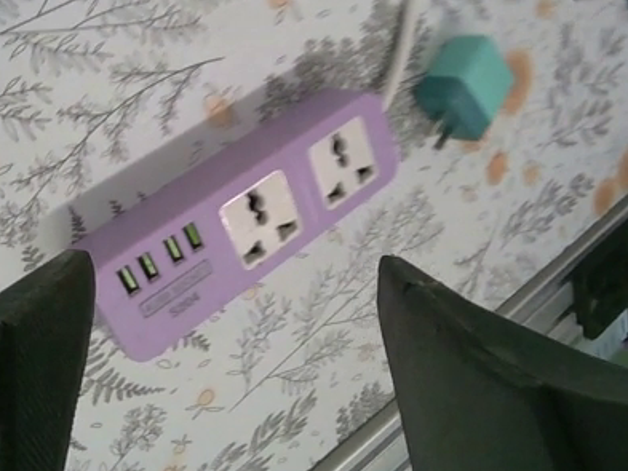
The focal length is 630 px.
(1) Which side edge, right or left, would the teal plug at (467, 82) leave the frame through if it took the longest horizontal path out? Format: JSON
Solution: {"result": "left"}
(2) Which way should the teal plug slide to get farther from the centre of the photo, left or right? Format: JSON
Solution: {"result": "right"}
